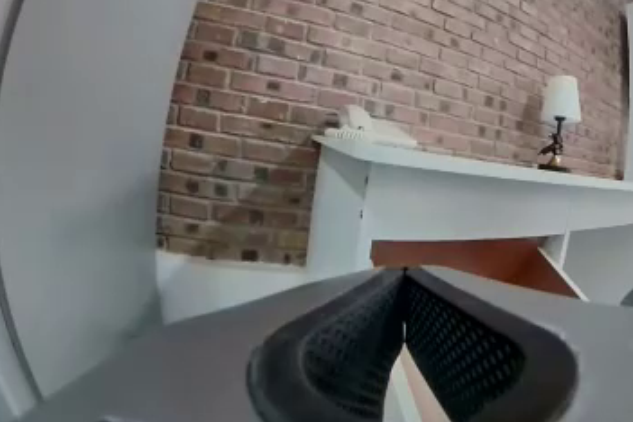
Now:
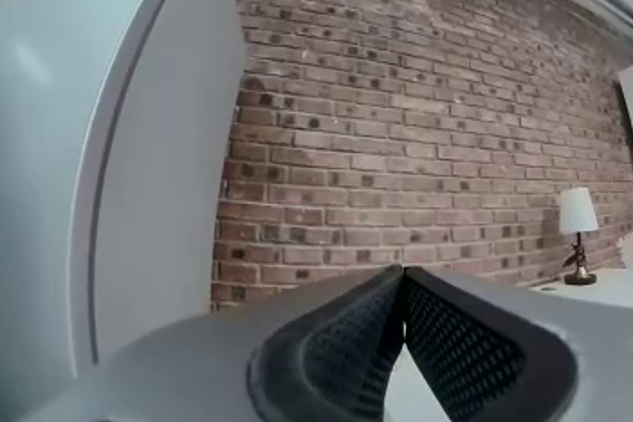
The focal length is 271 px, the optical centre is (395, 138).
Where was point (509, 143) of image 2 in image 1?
[506, 19]
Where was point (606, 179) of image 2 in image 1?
[594, 94]
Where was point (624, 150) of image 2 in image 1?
[617, 78]
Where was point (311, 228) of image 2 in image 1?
[290, 41]
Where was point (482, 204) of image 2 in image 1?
[469, 66]
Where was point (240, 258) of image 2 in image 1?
[212, 61]
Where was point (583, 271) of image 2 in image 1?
[558, 160]
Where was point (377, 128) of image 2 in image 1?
out of view
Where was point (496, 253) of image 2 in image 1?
[475, 118]
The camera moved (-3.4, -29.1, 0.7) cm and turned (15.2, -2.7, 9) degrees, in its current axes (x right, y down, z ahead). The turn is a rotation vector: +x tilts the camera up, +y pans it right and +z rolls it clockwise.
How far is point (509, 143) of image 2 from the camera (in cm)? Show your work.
Match in image 1: (506, 19)
Lens distortion: too large to triangulate
Depth ≈ 107.8 cm
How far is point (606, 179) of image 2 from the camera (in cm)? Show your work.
Match in image 1: (594, 94)
Lens distortion: too large to triangulate
Depth ≈ 125.5 cm
